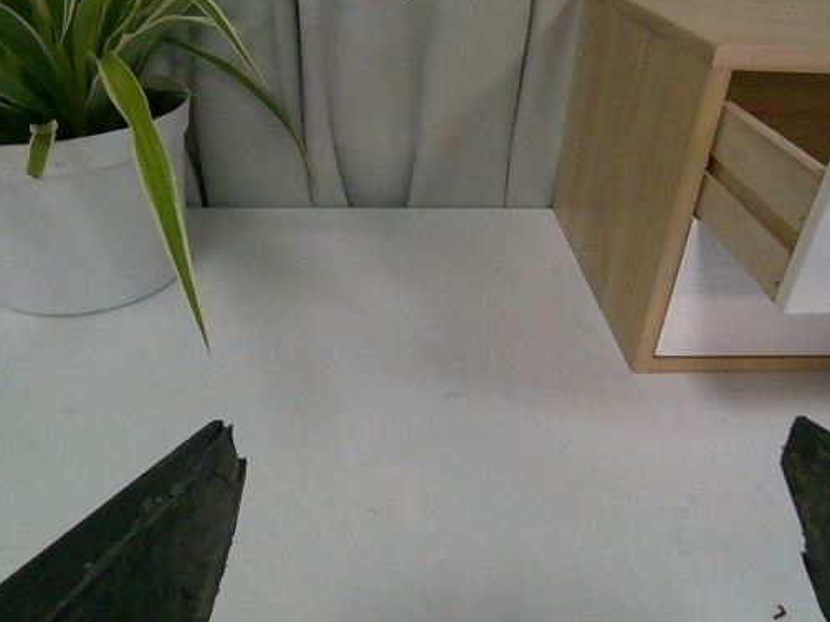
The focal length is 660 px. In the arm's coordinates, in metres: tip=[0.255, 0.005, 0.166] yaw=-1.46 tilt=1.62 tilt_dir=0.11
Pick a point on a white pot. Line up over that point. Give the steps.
White pot: pixel (52, 209)
Going straight down, the gripper lands: below the image
Error right in the image ≈ -0.249 m
Error up in the image ≈ 0.315 m
Image right, in the arm's axes = (cos(yaw), sin(yaw)) = (cos(-1.46), sin(-1.46)) = (0.111, -0.994)
Image up, in the arm's axes = (-sin(yaw), cos(yaw)) = (0.994, 0.111)
Move = error right × image right + error up × image up = -0.249 × (0.111, -0.994) + 0.315 × (0.994, 0.111) = (0.285, 0.282) m
Target = tip + move = (0.255, 0.005) + (0.285, 0.282) = (0.540, 0.287) m
Length of the move = √(0.285² + 0.282²) = 0.401 m
Already lined up (within 0.02 m)? 0.401 ≥ 0.02, so no
